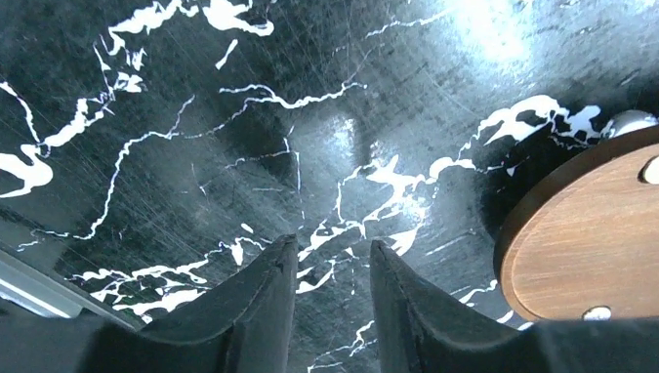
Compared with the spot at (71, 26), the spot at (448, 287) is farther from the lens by 8cm.
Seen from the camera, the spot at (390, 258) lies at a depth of 12cm.
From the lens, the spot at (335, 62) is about 14cm away.
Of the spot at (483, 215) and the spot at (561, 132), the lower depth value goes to the spot at (561, 132).
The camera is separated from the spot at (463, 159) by 16cm.
